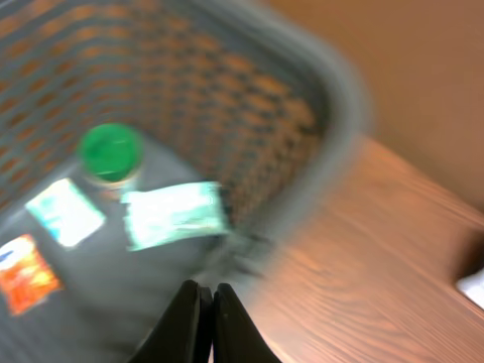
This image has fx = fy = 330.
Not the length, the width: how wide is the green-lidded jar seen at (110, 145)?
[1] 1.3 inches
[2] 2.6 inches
[2]
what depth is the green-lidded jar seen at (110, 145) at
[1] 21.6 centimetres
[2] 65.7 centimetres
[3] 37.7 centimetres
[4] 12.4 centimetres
[3]
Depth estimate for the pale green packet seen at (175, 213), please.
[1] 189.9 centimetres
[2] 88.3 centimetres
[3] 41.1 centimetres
[3]
